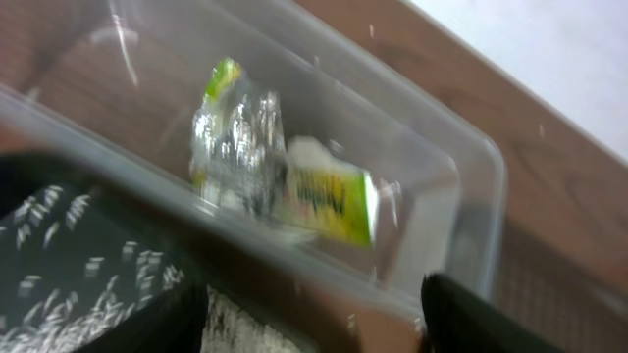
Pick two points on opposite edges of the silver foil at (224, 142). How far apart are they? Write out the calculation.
Actual span ≈ 5.9 cm
Endpoints: (191, 141), (283, 146)
Apparent span = √((283 - 191)² + (146 - 141)²) = 92 px
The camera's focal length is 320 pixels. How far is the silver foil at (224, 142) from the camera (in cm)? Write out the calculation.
Depth = focal length × actual span / apparent span = 320 × 5.9 / 92 = 20.5 cm
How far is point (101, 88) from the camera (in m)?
0.224
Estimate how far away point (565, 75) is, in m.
0.388
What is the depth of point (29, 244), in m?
0.183
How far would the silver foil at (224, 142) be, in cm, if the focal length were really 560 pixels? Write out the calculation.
Depth = focal length × actual span / apparent span = 560 × 5.9 / 92 = 35.9 cm
